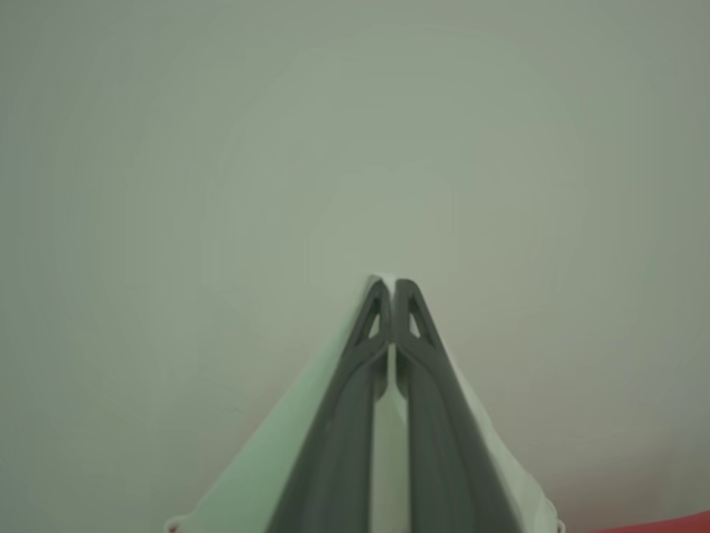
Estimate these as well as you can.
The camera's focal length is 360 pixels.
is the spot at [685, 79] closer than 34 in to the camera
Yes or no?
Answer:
yes
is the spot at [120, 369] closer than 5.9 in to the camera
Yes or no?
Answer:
no
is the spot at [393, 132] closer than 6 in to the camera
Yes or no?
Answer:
no
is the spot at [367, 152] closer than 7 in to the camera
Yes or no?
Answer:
no
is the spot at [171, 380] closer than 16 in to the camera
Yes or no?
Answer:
yes
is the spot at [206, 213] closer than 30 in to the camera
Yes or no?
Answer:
yes
